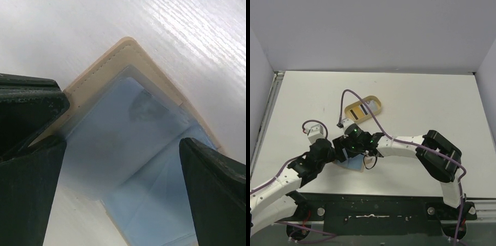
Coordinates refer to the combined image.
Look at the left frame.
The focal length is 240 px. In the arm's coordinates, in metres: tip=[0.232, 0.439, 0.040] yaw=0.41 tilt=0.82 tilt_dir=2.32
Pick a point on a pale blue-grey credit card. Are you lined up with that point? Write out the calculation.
Pale blue-grey credit card: at (110, 142)
Spot straight below the gripper: (123, 141)
Offset right in the image ≈ -0.007 m
Offset up in the image ≈ -0.001 m
Image right, in the arm's axes = (cos(yaw), sin(yaw)) = (cos(0.41), sin(0.41)) = (0.917, 0.399)
Image up, in the arm's axes = (-sin(yaw), cos(yaw)) = (-0.399, 0.917)
Move = offset right · image right + offset up · image up = -0.007 · (0.917, 0.399) + (-0.001) · (-0.399, 0.917) = (-0.006, -0.004) m
Goal = tip + move = (0.232, 0.439) + (-0.006, -0.004) = (0.226, 0.435) m
Length of the move = √((-0.006)² + (-0.004)²) = 0.007 m
Lined up (within 0.02 m)? 0.007 < 0.02, so yes
